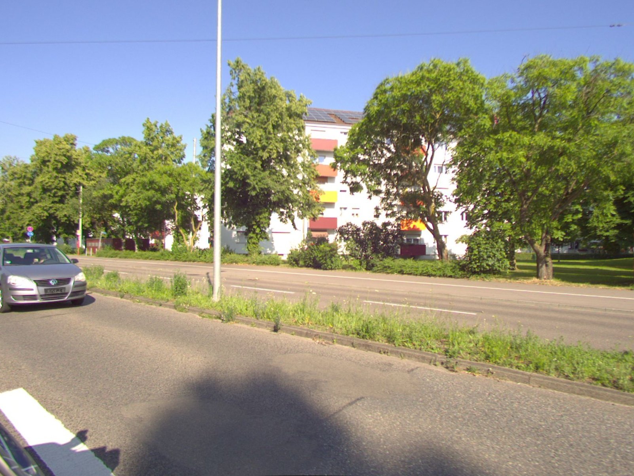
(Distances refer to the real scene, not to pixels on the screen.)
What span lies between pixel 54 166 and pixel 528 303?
62891 mm

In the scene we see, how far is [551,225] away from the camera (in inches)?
595

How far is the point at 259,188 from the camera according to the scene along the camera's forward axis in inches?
967

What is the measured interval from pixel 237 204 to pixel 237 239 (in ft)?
46.7

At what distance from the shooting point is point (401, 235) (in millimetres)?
22882

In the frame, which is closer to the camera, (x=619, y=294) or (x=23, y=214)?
(x=619, y=294)

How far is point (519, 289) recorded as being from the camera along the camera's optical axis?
42.7ft

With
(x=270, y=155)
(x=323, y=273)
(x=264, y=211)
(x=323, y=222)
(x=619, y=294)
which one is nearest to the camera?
(x=619, y=294)

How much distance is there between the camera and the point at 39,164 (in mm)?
59200

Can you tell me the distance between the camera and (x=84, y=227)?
57.4 metres

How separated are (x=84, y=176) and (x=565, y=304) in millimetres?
64953

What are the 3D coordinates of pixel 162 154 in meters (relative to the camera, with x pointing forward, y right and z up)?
(35.86, -14.12, 7.38)

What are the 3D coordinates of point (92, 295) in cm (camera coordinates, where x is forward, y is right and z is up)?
(1028, -590, -146)

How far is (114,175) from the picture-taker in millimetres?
43055

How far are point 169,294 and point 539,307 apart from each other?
8.86 meters

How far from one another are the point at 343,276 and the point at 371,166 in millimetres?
5585

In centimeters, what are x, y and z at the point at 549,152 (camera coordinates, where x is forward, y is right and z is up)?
(1668, 972, 349)

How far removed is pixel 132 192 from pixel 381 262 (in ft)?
83.5

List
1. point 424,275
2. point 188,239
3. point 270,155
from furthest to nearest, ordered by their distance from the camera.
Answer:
point 188,239 → point 270,155 → point 424,275

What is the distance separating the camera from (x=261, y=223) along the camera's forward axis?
87.7ft

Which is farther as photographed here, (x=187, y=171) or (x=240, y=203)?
(x=187, y=171)

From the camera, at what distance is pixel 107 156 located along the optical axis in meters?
36.7

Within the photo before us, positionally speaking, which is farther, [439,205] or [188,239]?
[188,239]
